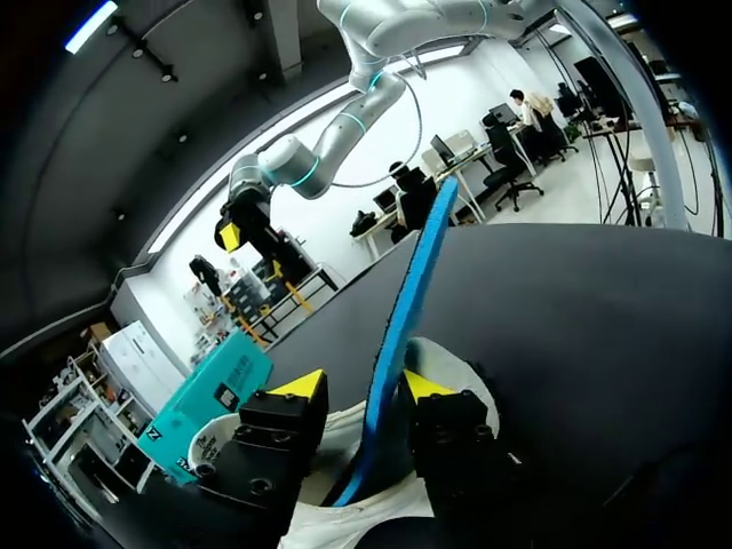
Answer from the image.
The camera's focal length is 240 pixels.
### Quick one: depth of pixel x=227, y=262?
293 centimetres.

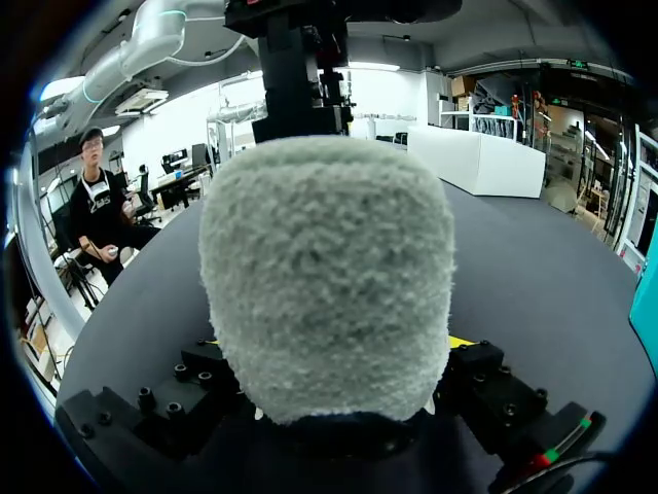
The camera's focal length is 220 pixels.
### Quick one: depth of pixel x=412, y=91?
353 centimetres.

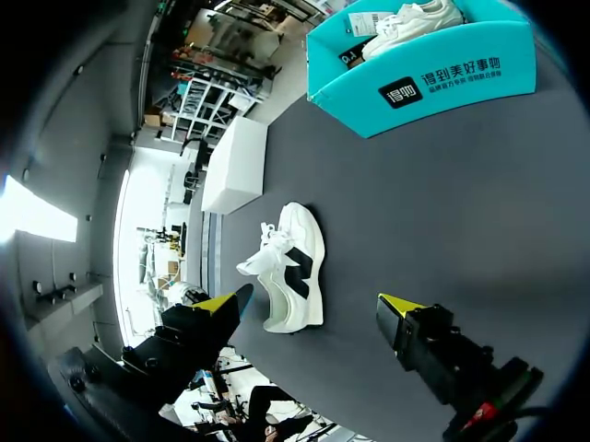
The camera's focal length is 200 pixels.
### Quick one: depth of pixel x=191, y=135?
382 centimetres.

